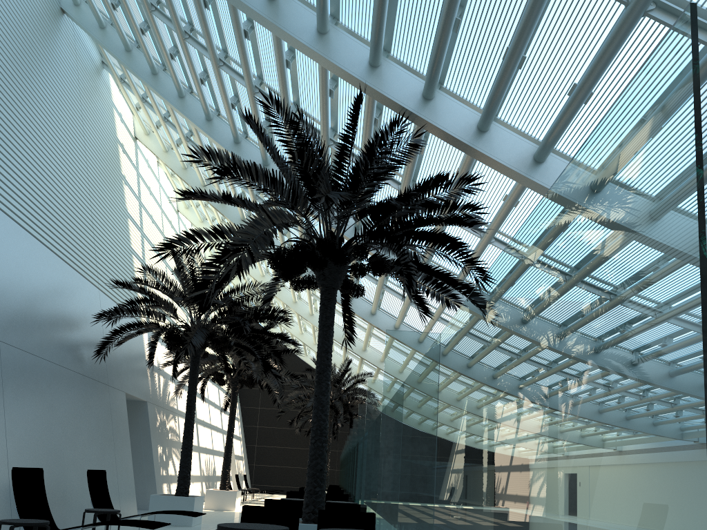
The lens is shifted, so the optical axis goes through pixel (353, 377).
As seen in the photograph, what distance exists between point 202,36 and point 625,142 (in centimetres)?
1299

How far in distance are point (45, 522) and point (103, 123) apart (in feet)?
48.3

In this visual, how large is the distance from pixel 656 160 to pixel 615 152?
1.03 ft

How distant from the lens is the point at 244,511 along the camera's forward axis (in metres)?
7.35

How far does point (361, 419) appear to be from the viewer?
1109 cm

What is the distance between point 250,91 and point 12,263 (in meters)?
5.76

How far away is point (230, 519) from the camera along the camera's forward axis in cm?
1600

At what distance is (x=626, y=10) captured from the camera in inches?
242

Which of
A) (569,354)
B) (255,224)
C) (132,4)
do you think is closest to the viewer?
(569,354)

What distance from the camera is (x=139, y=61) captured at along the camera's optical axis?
51.4 feet

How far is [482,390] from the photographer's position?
3808 millimetres

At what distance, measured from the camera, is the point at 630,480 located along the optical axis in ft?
6.04

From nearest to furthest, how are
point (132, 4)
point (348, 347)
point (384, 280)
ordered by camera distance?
point (132, 4)
point (384, 280)
point (348, 347)

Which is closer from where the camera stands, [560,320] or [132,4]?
[560,320]

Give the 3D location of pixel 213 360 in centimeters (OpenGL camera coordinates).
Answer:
(-445, 52, -1917)

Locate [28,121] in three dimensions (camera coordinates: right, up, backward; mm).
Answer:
(-6856, 5402, -12704)

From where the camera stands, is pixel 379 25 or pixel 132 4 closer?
pixel 379 25

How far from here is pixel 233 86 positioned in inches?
539

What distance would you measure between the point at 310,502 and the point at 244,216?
1508cm

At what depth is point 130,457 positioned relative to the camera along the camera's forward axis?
52.3ft

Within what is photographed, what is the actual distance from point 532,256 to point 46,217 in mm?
12705

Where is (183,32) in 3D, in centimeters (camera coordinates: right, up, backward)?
(-351, 713, -1247)

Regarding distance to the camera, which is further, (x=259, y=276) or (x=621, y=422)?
(x=259, y=276)
